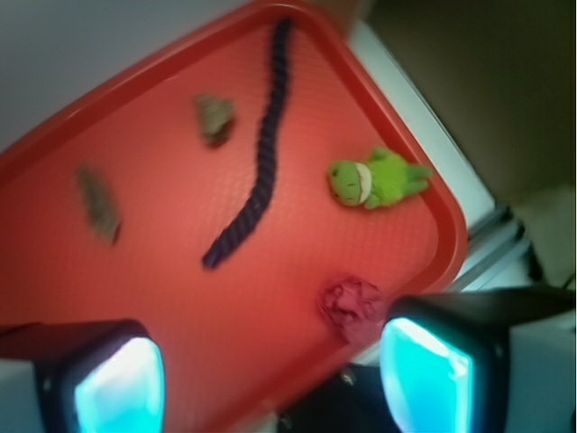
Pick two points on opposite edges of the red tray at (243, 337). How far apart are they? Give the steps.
True span ≈ 30.3 cm
Opposite edges: (105, 83), (317, 383)
Span in pixels = √((317 − 105)² + (383 − 83)²) = 367 px
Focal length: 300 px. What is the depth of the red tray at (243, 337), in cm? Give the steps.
Distance = focal length × true span / span in pixels = 300 × 30.3 / 367 = 24.8 cm
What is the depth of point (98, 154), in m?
0.251
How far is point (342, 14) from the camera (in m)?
0.237
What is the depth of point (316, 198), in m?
0.253
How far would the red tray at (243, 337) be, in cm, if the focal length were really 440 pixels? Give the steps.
Distance = focal length × true span / span in pixels = 440 × 30.3 / 367 = 36.3 cm
